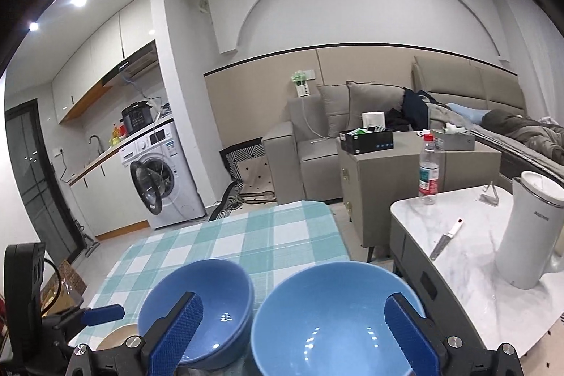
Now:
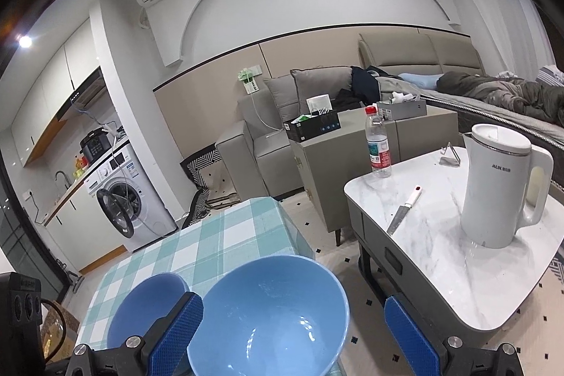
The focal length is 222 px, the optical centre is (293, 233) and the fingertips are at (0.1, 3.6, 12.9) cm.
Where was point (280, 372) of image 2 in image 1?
out of view
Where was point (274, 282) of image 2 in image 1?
[340, 288]
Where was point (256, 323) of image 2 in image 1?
[316, 325]
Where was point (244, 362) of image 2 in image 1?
[301, 362]
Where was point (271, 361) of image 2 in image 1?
[325, 367]
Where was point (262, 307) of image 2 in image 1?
[324, 311]
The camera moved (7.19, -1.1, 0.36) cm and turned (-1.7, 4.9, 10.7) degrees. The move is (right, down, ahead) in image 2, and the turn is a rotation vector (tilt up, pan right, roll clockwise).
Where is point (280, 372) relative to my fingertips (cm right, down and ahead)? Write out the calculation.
In image 1: out of view, so can't triangulate
Depth by eye ≈ 21.3 cm
Right of the camera ≈ -1.5 cm
Down from the camera ≈ 15.6 cm
Offset = (right, down, depth) − fingertips = (-1.5, 15.6, 21.3) − (0.1, 3.6, 12.9) = (-1.6, 12.0, 8.4) cm
Between the fingers? no
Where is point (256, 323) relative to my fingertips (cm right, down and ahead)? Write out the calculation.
In image 1: (316, 325)
Lens distortion: too large to triangulate
Depth by eye ≈ 25.8 cm
Right of the camera ≈ -4.7 cm
Down from the camera ≈ 11.2 cm
Offset = (right, down, depth) − fingertips = (-4.7, 11.2, 25.8) − (0.1, 3.6, 12.9) = (-4.8, 7.6, 12.9) cm
Between the fingers? no
